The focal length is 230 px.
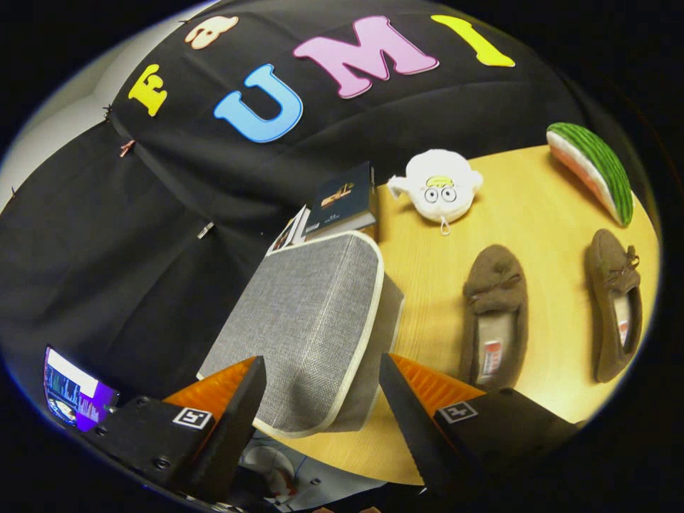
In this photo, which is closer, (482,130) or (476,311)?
(476,311)

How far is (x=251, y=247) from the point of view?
1.144m

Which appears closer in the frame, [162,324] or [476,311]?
[476,311]

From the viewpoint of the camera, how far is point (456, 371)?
0.829ft

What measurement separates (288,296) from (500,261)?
26.6cm

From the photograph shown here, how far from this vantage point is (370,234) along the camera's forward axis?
481mm

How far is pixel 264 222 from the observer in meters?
1.082

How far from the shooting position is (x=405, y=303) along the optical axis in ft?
1.264

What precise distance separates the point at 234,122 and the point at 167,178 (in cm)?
52.9

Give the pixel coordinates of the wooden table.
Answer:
(546, 207)

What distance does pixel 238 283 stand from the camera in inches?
43.77

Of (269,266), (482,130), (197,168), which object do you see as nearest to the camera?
(269,266)

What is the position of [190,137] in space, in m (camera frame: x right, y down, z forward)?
(-0.640, -0.607, 0.730)

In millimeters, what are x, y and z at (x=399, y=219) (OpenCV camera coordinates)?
(143, -107, 563)

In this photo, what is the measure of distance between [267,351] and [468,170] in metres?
0.510

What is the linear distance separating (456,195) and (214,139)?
35.98 inches

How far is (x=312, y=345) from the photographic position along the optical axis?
0.631 ft

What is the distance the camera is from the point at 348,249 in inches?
10.11
